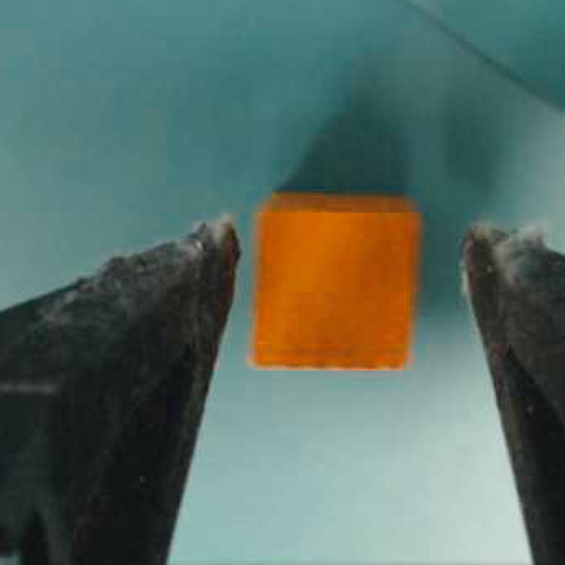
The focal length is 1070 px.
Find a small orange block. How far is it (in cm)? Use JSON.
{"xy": [338, 252], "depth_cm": 16.4}
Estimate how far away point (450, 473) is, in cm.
20.2
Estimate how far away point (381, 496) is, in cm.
20.3
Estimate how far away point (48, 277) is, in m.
0.20
